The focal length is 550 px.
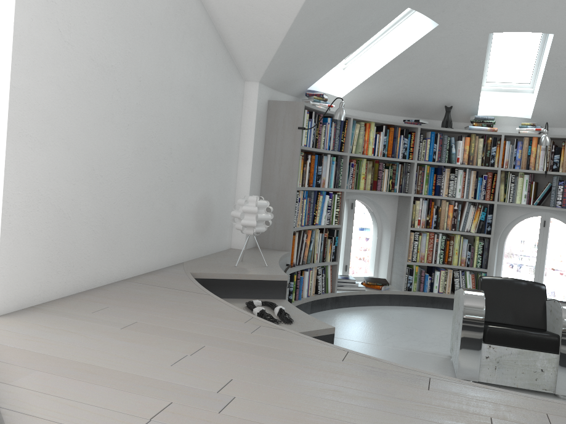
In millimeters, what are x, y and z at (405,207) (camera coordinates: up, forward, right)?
(50, 6254, 1406)

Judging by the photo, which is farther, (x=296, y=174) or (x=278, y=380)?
(x=296, y=174)

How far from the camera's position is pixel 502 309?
171 inches

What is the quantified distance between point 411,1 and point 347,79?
1337 mm

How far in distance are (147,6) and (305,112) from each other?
6.87 feet

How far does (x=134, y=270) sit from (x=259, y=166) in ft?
6.17

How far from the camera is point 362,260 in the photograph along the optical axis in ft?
87.9

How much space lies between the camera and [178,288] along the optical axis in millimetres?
3189

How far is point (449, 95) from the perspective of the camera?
6027 millimetres

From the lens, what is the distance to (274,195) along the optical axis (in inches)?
197

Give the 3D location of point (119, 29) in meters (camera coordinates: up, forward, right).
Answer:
(1.01, 2.98, -0.90)

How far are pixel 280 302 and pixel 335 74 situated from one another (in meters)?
2.89

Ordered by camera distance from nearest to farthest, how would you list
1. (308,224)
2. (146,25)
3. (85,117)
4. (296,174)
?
(85,117)
(146,25)
(296,174)
(308,224)

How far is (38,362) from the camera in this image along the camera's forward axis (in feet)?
6.36

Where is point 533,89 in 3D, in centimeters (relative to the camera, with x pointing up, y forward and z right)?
(137, 605, 280)

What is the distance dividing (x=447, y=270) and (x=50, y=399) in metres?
5.32

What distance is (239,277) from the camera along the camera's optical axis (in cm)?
378

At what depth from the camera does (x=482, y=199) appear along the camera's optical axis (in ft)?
20.2

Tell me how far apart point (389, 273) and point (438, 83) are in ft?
7.44

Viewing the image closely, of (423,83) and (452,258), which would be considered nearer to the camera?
(423,83)

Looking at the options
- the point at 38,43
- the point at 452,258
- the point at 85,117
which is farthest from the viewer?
the point at 452,258

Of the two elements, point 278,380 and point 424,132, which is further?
point 424,132

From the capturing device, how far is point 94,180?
293cm
